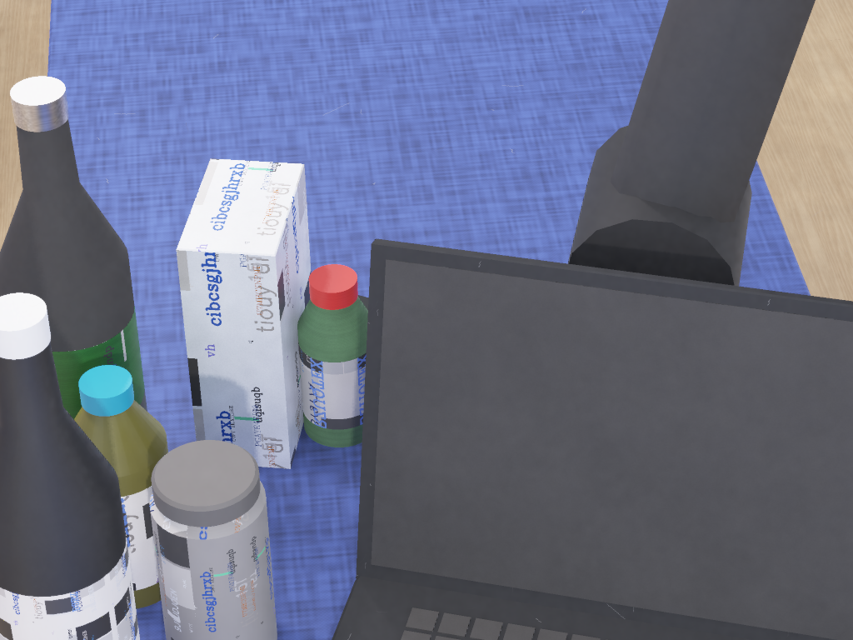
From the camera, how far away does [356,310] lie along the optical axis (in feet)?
4.678

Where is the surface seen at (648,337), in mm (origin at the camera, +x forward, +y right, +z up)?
(1266, 122, -10)

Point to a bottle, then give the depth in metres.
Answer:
(333,357), 1.429 metres

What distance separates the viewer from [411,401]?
131.4 cm

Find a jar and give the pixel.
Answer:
[212,544]

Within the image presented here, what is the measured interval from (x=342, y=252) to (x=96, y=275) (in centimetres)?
36.9

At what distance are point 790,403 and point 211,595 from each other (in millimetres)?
335

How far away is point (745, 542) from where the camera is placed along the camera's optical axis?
1293 millimetres

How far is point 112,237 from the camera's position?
131.2 centimetres

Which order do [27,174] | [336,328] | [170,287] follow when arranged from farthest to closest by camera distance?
1. [170,287]
2. [336,328]
3. [27,174]

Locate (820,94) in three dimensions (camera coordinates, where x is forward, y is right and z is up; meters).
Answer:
(3.318, 0.569, 0.325)

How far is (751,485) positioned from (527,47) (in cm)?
67.0

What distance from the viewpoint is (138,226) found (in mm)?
1674

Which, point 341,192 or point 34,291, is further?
point 341,192

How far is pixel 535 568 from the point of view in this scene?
1.331 metres

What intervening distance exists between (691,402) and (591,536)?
0.339 ft

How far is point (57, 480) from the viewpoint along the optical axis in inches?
44.45

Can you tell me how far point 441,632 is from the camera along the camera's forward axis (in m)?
1.322

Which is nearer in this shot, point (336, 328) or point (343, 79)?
point (336, 328)
